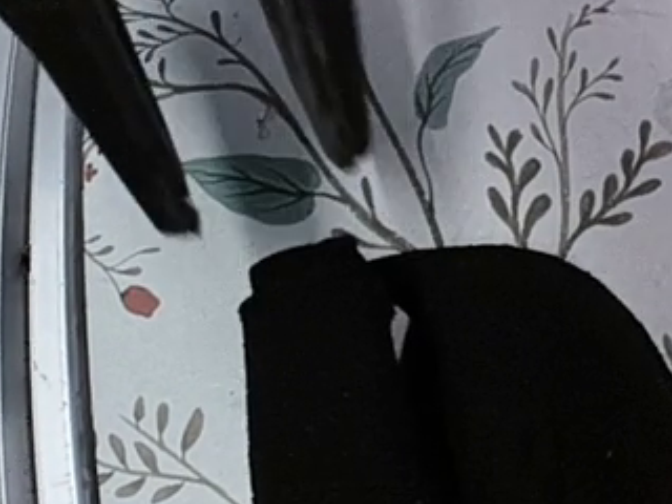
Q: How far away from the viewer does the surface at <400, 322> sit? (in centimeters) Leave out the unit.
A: 12.1
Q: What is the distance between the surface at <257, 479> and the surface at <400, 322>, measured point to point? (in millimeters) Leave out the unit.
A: 36
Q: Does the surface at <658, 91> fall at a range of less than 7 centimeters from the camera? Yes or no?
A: No
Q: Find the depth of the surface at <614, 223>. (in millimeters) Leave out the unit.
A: 125
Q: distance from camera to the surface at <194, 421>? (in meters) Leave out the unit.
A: 0.126
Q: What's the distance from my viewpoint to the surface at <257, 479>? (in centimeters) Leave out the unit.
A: 10.7
